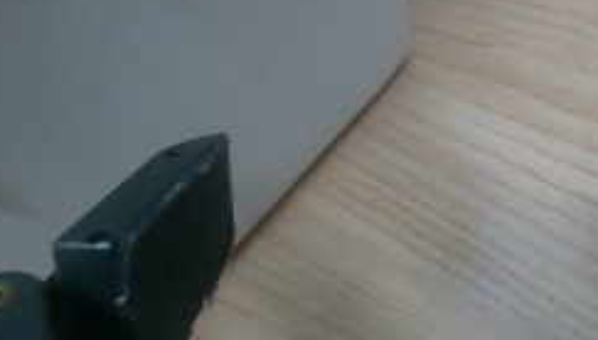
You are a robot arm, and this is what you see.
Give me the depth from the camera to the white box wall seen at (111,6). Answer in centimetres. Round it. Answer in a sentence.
Seen from the camera, the white box wall seen at (111,6) lies at a depth of 10 centimetres.

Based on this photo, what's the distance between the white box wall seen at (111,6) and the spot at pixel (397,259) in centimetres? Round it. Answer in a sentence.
The distance from the white box wall seen at (111,6) to the spot at pixel (397,259) is 9 centimetres.

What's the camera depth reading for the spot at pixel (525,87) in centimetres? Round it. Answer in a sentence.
Relative to the camera, the spot at pixel (525,87) sits at a depth of 17 centimetres.

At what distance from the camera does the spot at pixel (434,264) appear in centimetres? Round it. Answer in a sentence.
In camera coordinates, the spot at pixel (434,264) has a depth of 13 centimetres.

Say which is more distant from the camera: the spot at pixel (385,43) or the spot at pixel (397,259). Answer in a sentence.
Depth comparison of the spot at pixel (385,43) and the spot at pixel (397,259): the farther is the spot at pixel (385,43).

